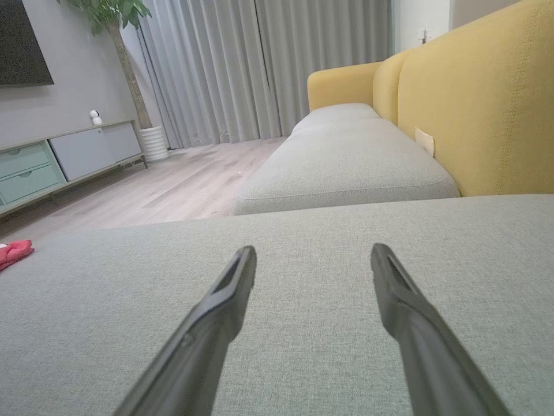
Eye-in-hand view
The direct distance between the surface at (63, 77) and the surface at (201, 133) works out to 1.63 m.
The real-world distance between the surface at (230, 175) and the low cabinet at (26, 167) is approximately 1.34 m.
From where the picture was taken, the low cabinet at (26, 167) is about 2.05 m away.
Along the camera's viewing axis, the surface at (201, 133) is 4.15 m out.
